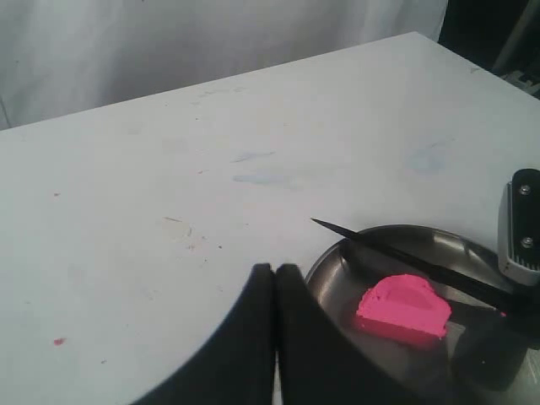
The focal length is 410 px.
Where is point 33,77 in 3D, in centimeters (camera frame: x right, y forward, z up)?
(-31.1, 55.5, 14.1)

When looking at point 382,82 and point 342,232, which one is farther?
point 382,82

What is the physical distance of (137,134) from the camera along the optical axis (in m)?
0.51

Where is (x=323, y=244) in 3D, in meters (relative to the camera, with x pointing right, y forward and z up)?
(0.054, 0.407, -0.059)

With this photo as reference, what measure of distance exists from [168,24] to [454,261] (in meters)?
0.50

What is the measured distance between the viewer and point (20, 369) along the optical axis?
0.978 feet

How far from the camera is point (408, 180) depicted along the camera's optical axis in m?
0.49

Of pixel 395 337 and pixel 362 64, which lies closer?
pixel 395 337

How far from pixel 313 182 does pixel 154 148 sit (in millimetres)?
191

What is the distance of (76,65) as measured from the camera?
580 millimetres

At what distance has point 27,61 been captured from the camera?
54.3cm

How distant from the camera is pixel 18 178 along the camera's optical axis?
17.31 inches

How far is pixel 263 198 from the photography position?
44.6 centimetres

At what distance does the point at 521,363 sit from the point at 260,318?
33.9 cm

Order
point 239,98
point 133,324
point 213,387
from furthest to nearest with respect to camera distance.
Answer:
1. point 239,98
2. point 133,324
3. point 213,387

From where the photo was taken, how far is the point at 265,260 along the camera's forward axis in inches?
15.22

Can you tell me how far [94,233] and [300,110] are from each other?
12.67 inches
